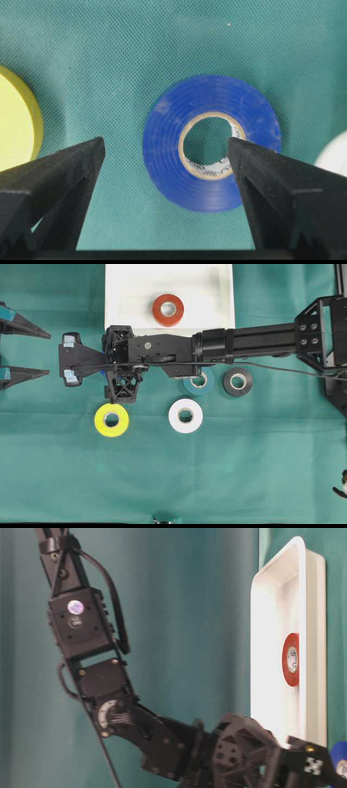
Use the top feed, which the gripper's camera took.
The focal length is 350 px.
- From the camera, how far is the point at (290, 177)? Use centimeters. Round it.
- approx. 10cm
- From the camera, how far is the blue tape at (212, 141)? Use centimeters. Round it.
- approx. 20cm
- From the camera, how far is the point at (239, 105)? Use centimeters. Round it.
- approx. 18cm
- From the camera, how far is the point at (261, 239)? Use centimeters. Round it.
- approx. 12cm
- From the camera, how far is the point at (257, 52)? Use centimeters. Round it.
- approx. 19cm
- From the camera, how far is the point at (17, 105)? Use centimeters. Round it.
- approx. 17cm
